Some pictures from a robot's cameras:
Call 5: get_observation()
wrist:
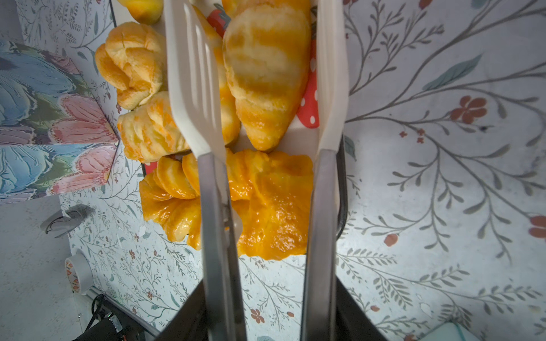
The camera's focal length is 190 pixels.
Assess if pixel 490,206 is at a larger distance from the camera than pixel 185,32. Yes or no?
yes
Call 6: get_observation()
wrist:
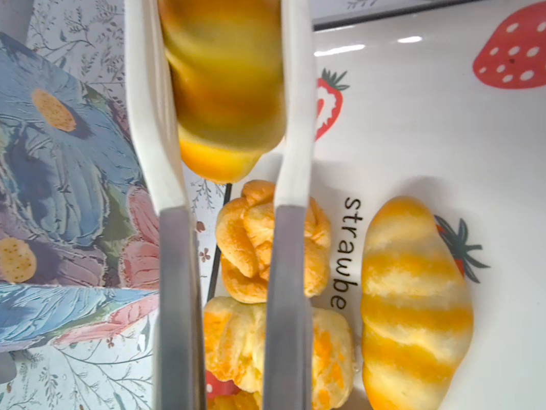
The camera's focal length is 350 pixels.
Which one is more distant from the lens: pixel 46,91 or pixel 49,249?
pixel 46,91
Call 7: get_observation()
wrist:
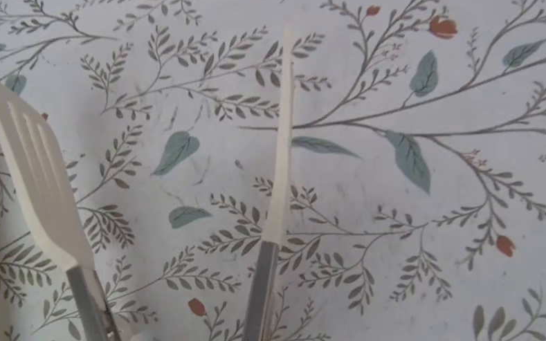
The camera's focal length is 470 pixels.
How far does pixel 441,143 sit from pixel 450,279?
7.3 cm
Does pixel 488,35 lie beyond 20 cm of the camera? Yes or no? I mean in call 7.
yes
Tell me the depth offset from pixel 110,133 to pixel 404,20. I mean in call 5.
-19.0 cm
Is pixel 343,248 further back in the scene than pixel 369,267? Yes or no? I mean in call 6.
yes
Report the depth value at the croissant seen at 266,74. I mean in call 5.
13.0 cm
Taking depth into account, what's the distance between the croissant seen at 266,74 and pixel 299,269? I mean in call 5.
16.9 cm
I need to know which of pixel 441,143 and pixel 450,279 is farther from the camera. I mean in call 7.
pixel 441,143
